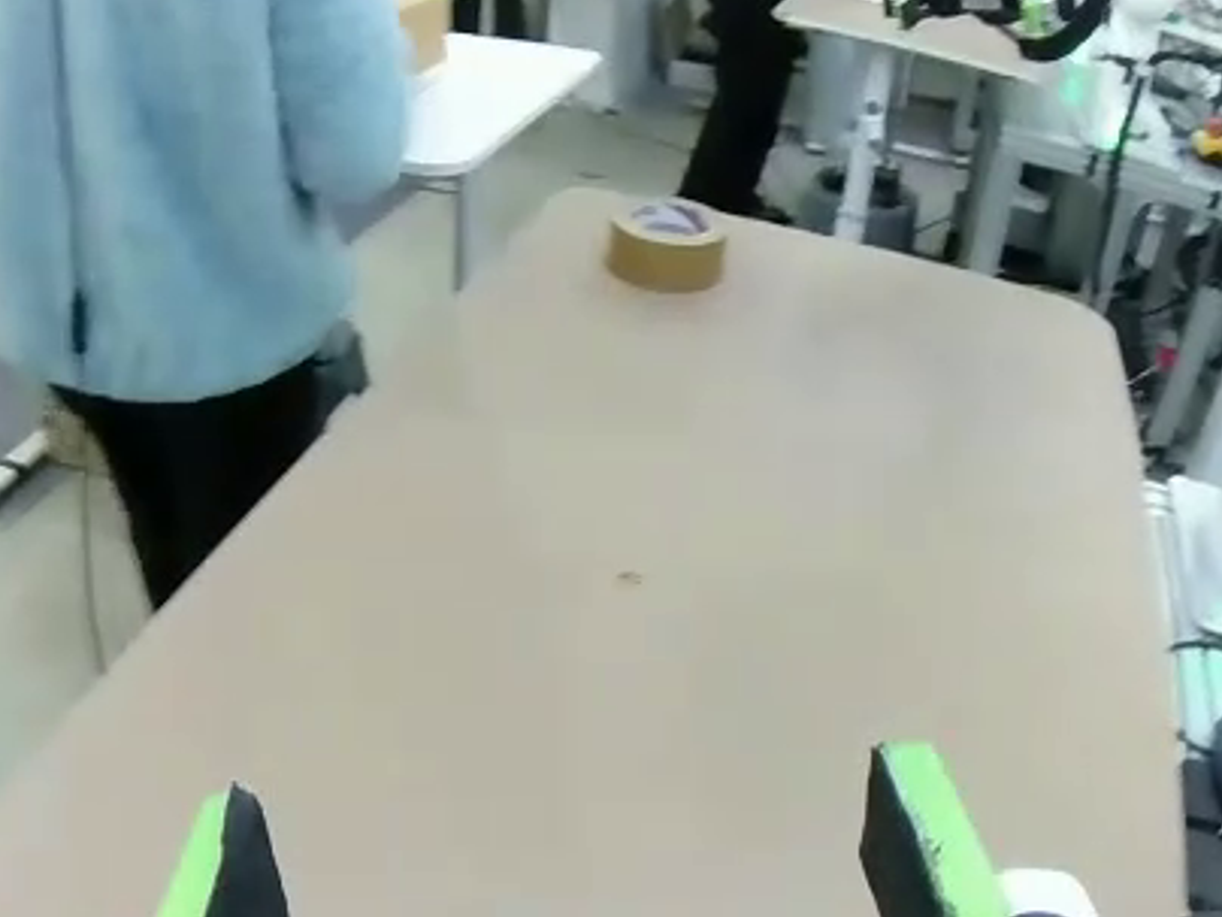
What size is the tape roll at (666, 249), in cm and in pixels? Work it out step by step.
Real span: about 10.6 cm
Edge pixels: (609, 248), (727, 248)
Span in the image = 727 - 609 = 118 px
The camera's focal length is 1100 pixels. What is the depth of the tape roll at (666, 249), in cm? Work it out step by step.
Depth = focal length * real span / span in the image = 1100 * 10.6 / 118 = 98.8 cm
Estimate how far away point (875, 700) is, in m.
0.58
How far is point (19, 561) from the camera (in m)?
1.92
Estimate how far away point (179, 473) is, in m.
1.03
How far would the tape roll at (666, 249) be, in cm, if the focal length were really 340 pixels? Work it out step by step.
Depth = focal length * real span / span in the image = 340 * 10.6 / 118 = 30.5 cm
